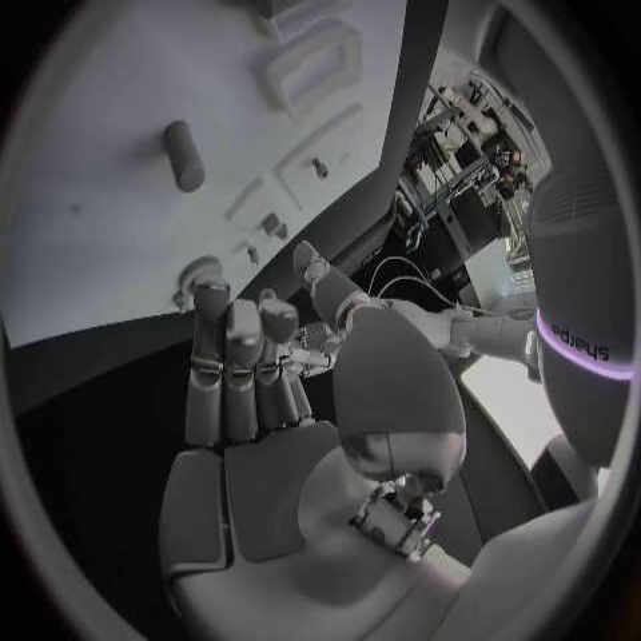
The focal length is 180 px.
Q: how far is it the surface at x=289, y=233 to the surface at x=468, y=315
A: Approximately 0.498 metres
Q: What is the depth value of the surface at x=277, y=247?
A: Approximately 0.308 metres
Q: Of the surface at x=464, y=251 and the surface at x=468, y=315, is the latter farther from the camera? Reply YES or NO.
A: NO
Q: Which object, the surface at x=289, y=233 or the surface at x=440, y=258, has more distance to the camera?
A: The surface at x=440, y=258
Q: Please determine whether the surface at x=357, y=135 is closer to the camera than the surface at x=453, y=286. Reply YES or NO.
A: YES
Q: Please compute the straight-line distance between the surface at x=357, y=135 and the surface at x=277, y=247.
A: Approximately 0.196 metres
